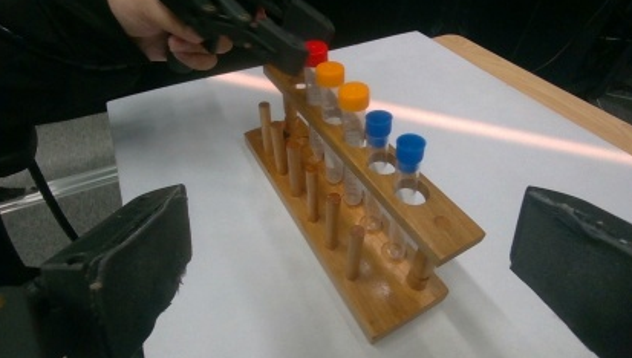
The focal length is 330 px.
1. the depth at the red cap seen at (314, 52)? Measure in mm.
About 239 mm
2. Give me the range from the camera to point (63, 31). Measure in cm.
About 26 cm
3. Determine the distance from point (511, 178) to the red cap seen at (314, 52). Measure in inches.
About 9 in
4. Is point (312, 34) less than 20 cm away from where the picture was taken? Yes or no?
No
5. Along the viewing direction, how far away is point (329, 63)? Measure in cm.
About 24 cm
